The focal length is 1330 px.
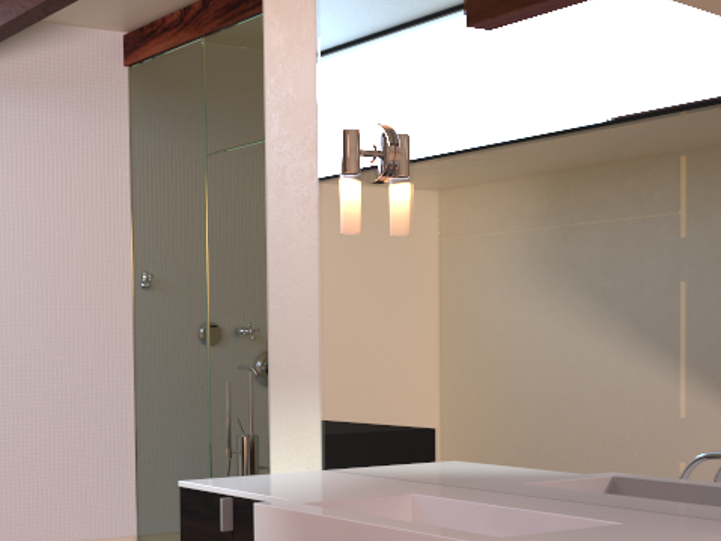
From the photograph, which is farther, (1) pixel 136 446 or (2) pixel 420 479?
(1) pixel 136 446

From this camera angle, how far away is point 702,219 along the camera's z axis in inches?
82.8

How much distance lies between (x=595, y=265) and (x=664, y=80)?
12.4 inches

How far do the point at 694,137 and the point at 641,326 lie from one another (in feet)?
0.99

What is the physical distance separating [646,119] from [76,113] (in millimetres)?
4051

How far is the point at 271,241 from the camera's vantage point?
122 inches

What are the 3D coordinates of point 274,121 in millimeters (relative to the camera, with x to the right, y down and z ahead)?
(-199, -340, 3104)

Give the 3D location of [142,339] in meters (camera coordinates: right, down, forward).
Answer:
(-0.97, 0.30, 5.86)

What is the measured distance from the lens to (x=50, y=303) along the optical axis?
18.7 ft

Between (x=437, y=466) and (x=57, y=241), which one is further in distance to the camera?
(x=57, y=241)

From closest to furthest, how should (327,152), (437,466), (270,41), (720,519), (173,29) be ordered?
(720,519) < (437,466) < (327,152) < (270,41) < (173,29)

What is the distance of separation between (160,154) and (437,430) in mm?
3425

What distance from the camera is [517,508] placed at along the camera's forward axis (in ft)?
7.23

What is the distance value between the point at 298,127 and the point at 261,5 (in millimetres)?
2198

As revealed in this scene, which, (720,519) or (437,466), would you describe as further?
(437,466)

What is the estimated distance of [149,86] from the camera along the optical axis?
5.85 meters

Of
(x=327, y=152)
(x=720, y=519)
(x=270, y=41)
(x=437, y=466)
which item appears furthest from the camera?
(x=270, y=41)

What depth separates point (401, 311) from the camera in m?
2.68

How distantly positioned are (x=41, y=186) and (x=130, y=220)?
44 centimetres

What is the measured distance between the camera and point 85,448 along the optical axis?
576 cm

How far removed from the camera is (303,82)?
119 inches

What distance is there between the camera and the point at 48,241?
225 inches

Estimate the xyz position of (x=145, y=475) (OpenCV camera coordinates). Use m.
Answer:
(-0.96, 0.91, 5.83)
